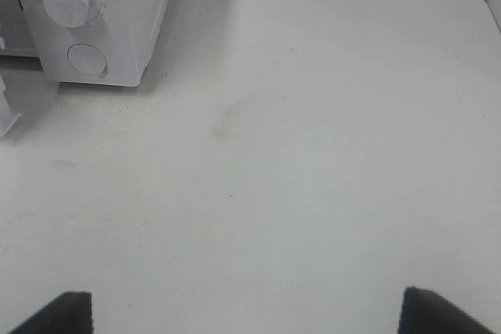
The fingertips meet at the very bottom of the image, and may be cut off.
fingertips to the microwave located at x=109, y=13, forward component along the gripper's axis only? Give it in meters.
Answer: About 0.383 meters
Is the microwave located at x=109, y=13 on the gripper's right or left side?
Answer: Left
